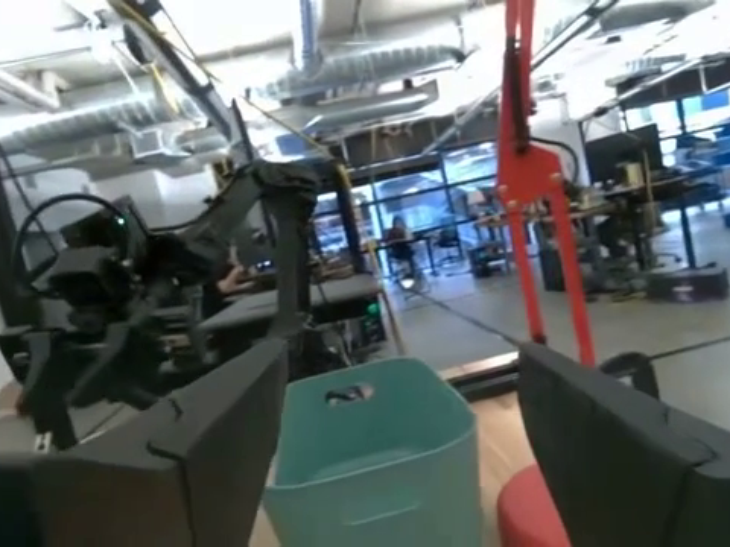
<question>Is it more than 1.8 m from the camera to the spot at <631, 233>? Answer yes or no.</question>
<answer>yes</answer>
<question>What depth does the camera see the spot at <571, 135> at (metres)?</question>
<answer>5.39 m</answer>
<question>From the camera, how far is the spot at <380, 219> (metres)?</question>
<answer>5.90 m</answer>
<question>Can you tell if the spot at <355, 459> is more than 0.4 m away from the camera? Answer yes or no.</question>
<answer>yes</answer>
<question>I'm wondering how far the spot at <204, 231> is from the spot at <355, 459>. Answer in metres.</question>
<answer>0.32 m</answer>
